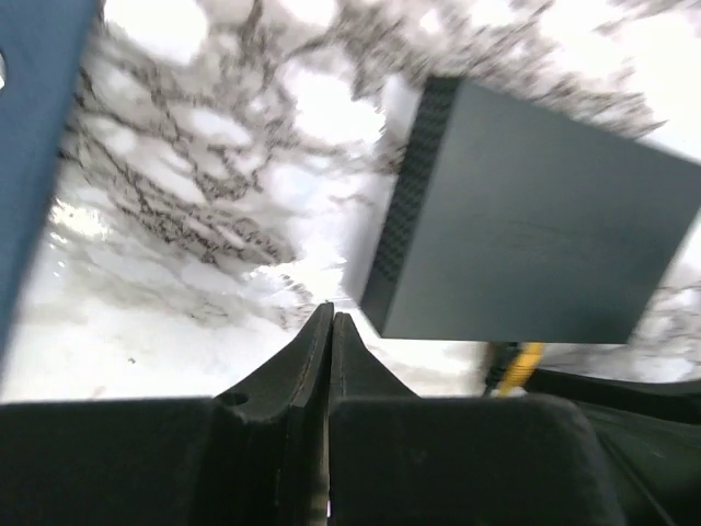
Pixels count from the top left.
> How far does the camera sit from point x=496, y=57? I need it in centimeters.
16.6 centimeters.
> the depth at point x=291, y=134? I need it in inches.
5.9 inches.
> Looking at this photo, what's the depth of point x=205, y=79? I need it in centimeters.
13.5 centimeters.
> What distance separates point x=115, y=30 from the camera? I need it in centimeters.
12.2 centimeters.
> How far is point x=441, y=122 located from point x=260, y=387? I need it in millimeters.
107 millimeters.
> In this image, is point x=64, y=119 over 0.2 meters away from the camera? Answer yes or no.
No.
